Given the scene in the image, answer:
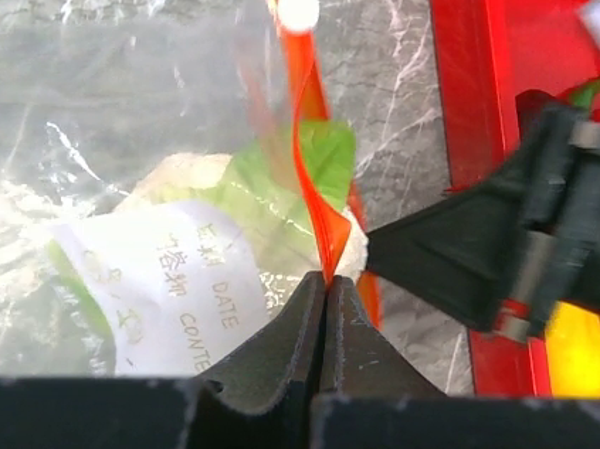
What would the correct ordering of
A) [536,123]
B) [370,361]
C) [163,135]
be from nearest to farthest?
[370,361]
[536,123]
[163,135]

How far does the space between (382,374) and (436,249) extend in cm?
17.2

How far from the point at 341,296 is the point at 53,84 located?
231 millimetres

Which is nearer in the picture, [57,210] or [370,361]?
[370,361]

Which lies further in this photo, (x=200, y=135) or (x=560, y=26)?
(x=560, y=26)

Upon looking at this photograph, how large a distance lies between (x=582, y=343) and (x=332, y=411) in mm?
352

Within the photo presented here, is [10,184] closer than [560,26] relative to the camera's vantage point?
Yes

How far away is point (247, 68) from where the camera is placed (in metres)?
0.331

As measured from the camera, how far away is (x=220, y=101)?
323 mm

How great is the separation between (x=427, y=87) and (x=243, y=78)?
0.131 metres

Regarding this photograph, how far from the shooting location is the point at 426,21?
0.382m

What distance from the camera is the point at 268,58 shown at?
1.103ft

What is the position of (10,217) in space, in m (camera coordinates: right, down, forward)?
(-0.139, -0.003, 0.280)

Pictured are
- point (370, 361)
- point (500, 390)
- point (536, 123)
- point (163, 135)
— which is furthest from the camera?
point (500, 390)

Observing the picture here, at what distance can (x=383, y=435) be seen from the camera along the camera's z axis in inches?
1.24

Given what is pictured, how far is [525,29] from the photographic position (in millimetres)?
413

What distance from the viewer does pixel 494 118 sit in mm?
306

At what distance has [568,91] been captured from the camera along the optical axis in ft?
1.377

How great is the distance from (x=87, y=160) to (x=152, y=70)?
0.061 m

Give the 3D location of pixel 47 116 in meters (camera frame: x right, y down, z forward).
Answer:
(-0.126, -0.054, 0.290)

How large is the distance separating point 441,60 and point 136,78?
199 millimetres

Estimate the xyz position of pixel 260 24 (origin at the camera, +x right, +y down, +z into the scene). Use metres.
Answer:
(-0.023, -0.120, 0.336)

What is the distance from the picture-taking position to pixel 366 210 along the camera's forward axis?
35.2 centimetres
